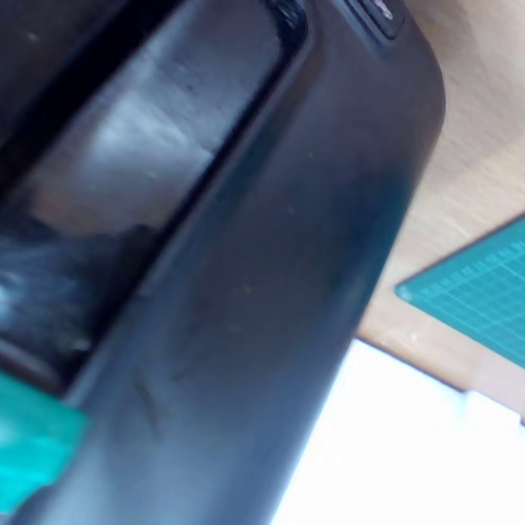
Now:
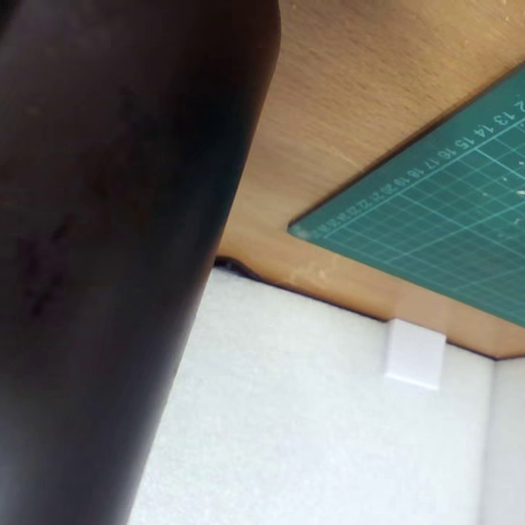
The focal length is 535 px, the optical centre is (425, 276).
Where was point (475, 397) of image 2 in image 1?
out of view
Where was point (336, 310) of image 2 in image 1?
[419, 374]
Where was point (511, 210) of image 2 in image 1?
out of view
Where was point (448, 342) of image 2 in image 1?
[522, 422]
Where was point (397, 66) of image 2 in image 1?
[520, 154]
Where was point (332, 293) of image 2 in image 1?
[418, 358]
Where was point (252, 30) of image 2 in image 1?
[433, 118]
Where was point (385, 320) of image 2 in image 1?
[462, 390]
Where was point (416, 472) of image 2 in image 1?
out of view
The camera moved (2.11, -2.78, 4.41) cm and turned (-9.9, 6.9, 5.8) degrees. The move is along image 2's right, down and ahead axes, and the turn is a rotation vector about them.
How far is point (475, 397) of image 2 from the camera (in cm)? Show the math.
In image 1: out of view, so can't triangulate
Depth by eye ≈ 68.1 cm
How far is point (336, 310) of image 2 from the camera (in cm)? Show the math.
In image 1: (419, 374)
Lens distortion: small
Without the rotation = (419, 374) rotated by (9.9, -6.9, -5.8) degrees = (360, 284)
Parallax in y = 284 − 310 = -26 px
Pixels from centre = 284 − 276 = 8 px
Depth = (focal length × move down − pixels from centre × move ahead) ÷ parallax = (535 × (-2.78) − 8 × 4.41) ÷ (-26) = (-1487.3 − 35.28) ÷ (-26) = -1522.58 ÷ (-26) = 58.6 cm
